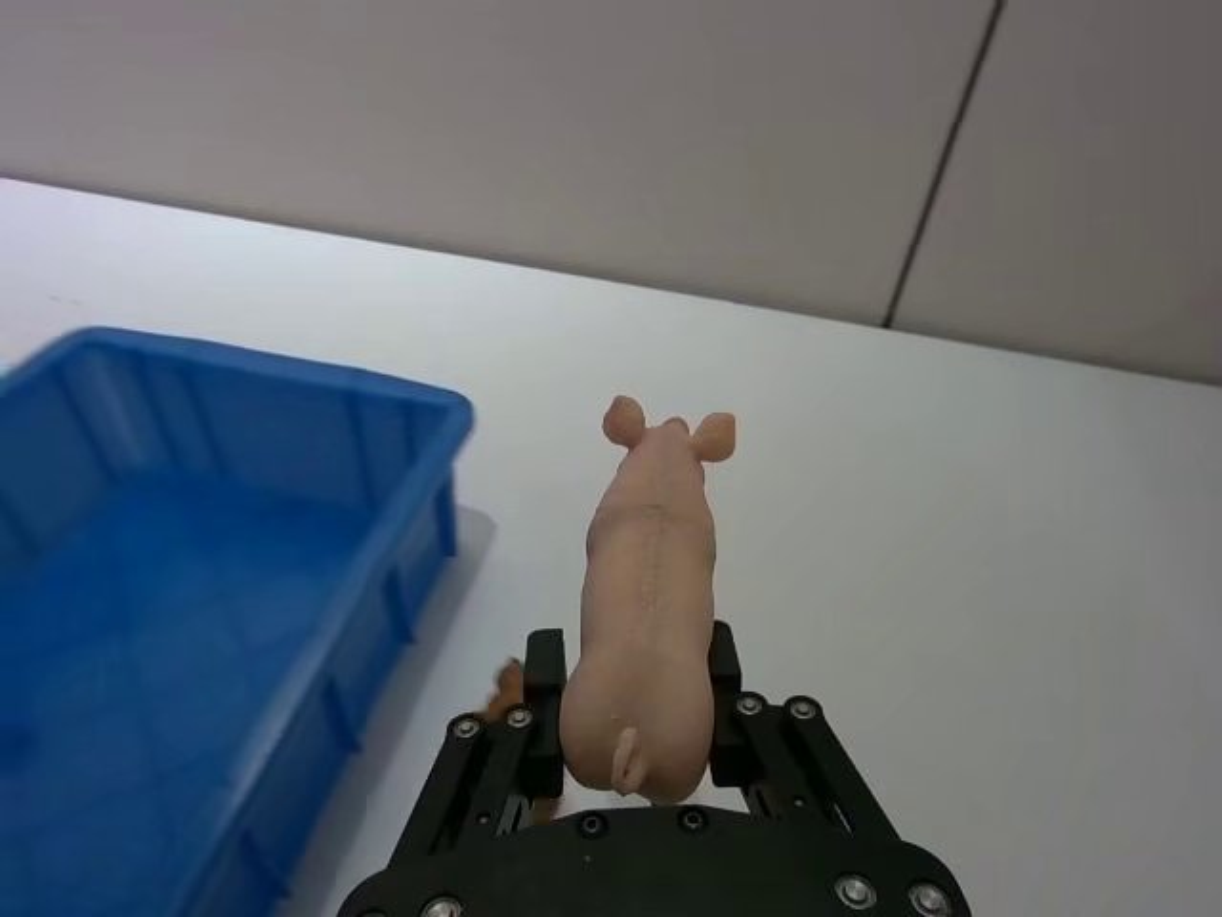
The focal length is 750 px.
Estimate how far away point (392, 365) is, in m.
0.431
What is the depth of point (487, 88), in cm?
46.5
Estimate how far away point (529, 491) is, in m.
0.367
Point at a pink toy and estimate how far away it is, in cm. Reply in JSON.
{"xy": [638, 696], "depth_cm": 13.9}
